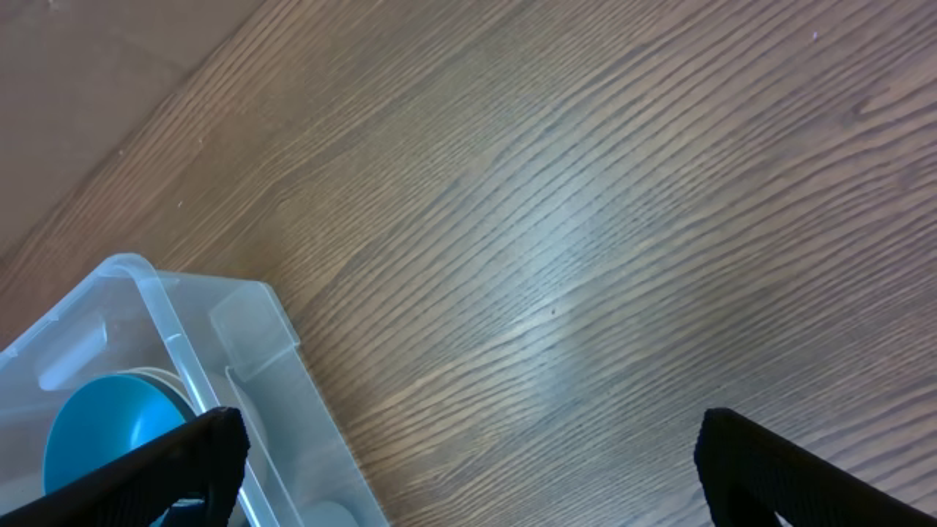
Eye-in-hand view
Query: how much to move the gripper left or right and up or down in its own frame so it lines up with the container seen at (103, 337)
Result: It's 281 millimeters to the left and 133 millimeters down.
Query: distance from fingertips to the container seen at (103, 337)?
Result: It's 389 millimeters.
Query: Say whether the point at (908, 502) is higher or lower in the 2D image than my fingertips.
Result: In the 2D image, the point at (908, 502) appears lower than the fingertips.
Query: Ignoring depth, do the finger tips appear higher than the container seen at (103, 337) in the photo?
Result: No.
